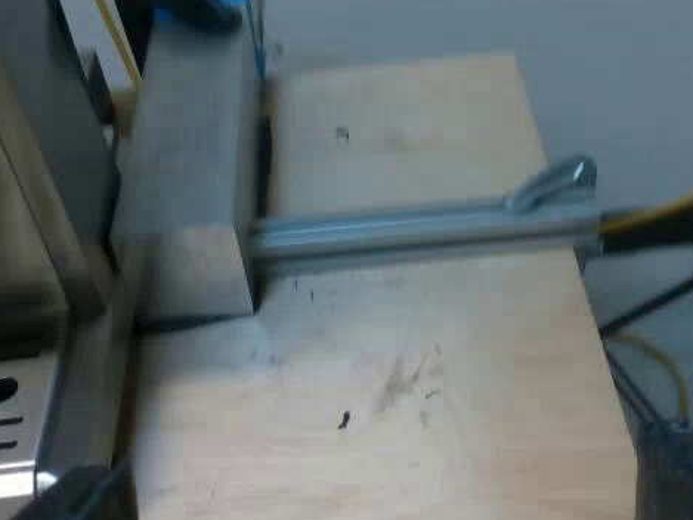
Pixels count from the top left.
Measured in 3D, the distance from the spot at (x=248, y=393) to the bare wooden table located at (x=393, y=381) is 9.1cm.
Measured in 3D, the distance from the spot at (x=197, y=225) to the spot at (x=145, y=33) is 28.2cm.
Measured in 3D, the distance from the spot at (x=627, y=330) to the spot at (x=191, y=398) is 124.1cm.
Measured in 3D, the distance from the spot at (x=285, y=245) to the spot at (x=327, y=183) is 10.9cm.
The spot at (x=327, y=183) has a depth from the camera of 71.9cm.
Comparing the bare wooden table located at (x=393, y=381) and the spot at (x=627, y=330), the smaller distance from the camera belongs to the bare wooden table located at (x=393, y=381).
